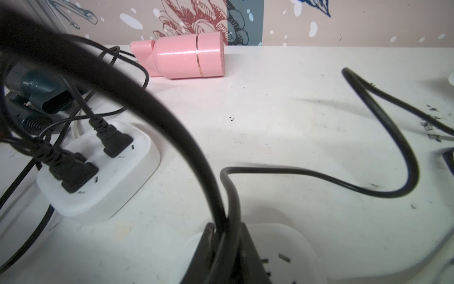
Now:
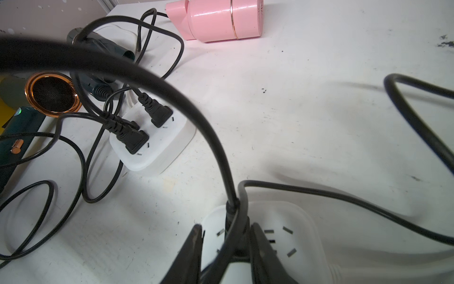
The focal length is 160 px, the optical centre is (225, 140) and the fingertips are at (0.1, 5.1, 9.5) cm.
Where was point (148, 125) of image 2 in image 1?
[98, 156]
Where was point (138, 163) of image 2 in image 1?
[78, 205]
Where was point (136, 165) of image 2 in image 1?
[75, 207]
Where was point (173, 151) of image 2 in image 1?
[131, 186]
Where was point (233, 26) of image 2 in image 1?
[199, 65]
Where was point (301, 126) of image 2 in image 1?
[271, 148]
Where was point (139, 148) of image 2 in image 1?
[82, 184]
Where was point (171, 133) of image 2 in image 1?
[129, 163]
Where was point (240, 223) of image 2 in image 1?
[232, 242]
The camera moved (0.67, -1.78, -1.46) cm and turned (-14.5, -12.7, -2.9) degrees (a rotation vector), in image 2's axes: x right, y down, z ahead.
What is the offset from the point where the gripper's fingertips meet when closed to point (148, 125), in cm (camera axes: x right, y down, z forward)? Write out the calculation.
In image 1: (98, 156)
Lens distortion: small, but non-square pixels can throw off triangulation
Depth ≈ 20.4 cm
Right of the camera = (x − centre x) × depth ÷ focal length = (148 − 225) × 20.4 ÷ 160 = -9.8 cm
Down from the camera = (y − centre y) × depth ÷ focal length = (125 − 140) × 20.4 ÷ 160 = -1.9 cm
Offset = (right, down, depth) − fingertips = (-9.8, -1.9, 20.4) − (0.1, 5.1, 9.5) = (-9.9, -7.0, 10.9) cm
Would closing now pinch that exact spot? no
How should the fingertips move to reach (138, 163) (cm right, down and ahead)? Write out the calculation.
In image 1: (78, 205)
Lens distortion: small, but non-square pixels can throw off triangulation
Depth ≈ 18.3 cm
Right of the camera = (x − centre x) × depth ÷ focal length = (138 − 225) × 18.3 ÷ 160 = -10.0 cm
Down from the camera = (y − centre y) × depth ÷ focal length = (163 − 140) × 18.3 ÷ 160 = 2.6 cm
Offset = (right, down, depth) − fingertips = (-10.0, 2.6, 18.3) − (0.1, 5.1, 9.5) = (-10.1, -2.5, 8.8) cm
Would closing now pinch that exact spot? no
